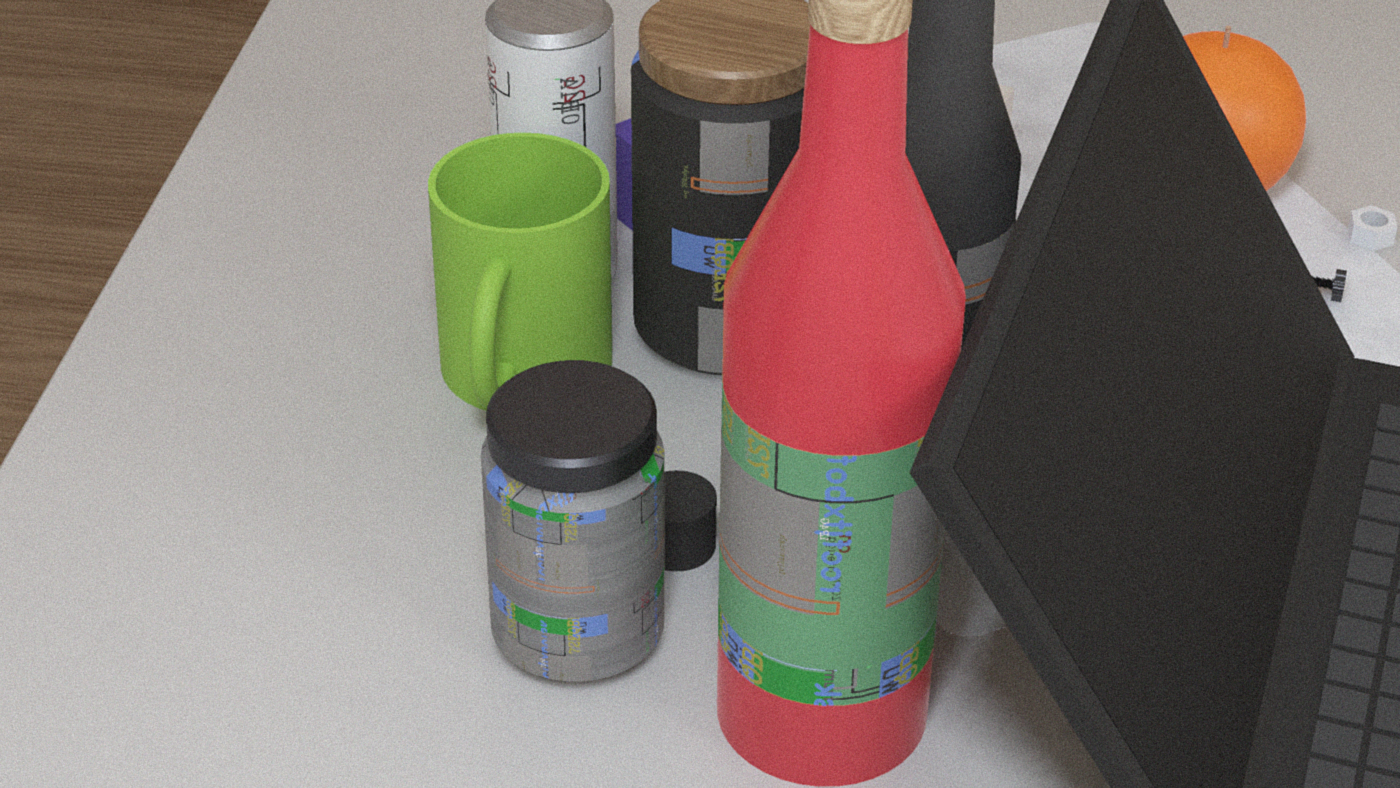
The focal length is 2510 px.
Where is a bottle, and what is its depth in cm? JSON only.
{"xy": [834, 428], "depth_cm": 77.6}
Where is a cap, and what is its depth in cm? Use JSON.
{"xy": [689, 520], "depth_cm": 94.7}
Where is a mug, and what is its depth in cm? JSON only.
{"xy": [519, 271], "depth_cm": 99.0}
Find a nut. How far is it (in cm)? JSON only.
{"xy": [1372, 228], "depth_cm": 113.0}
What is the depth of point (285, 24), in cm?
128.5
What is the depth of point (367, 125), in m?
1.210
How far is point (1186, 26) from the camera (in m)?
1.291
